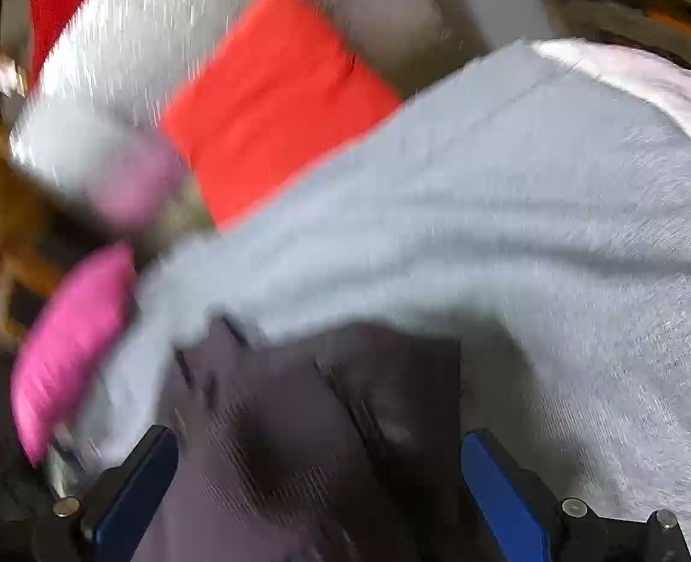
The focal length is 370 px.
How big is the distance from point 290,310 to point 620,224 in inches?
10.60

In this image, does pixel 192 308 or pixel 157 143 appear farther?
pixel 157 143

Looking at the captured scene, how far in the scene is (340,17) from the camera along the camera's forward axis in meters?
0.581

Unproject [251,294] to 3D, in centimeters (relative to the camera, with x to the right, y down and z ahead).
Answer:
(-9.9, 1.3, 38.3)

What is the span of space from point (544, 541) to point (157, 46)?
2.891ft

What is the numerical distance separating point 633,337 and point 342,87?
1.732 feet

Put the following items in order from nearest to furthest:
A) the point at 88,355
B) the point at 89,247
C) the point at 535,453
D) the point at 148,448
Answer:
the point at 148,448 < the point at 535,453 < the point at 88,355 < the point at 89,247

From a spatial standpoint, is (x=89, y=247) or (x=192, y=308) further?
(x=89, y=247)

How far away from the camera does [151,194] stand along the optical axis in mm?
863

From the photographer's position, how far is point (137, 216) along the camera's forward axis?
0.897 metres

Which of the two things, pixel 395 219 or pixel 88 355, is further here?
pixel 88 355

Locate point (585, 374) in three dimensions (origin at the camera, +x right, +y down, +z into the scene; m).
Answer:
(0.115, 0.040, 0.146)

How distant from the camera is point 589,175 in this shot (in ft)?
0.634

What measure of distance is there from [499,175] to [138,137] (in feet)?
2.685

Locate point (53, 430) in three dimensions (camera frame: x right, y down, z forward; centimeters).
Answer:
(-55.9, 27.3, 50.8)

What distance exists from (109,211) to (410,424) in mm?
1017

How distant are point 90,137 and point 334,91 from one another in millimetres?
620

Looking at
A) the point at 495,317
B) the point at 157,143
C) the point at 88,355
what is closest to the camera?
the point at 495,317

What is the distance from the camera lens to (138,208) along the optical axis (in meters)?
0.881

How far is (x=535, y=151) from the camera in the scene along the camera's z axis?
24.1 cm

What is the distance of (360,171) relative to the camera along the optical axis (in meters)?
0.397

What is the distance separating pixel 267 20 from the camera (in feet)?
1.788

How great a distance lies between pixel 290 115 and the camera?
1.828 ft
